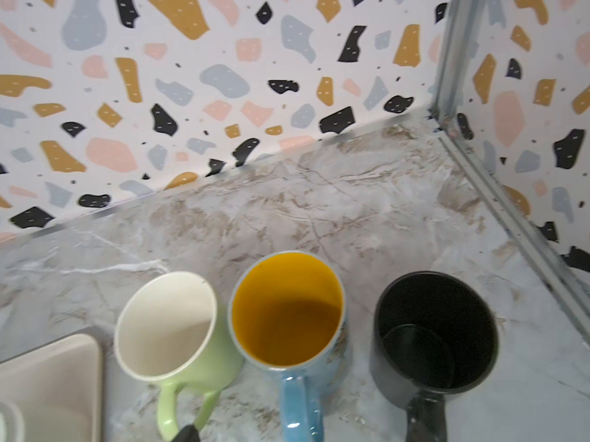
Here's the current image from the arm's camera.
Which sideways error, left or right from the camera's view, does the black mug at (435, 333) have when the gripper is the reference?
A: left B: right
B: right
If a detector's box for the lime-green mug at (159, 325) landed squarely on the black mug at (435, 333), is the box displaced to the left or right of where it belongs?
A: right B: left
A: right
If the image is split into two equal columns numbered 0 and 1 from the left, which holds the lime-green mug at (159, 325), column 0 or column 1?
A: column 1 B: column 0
B: column 0
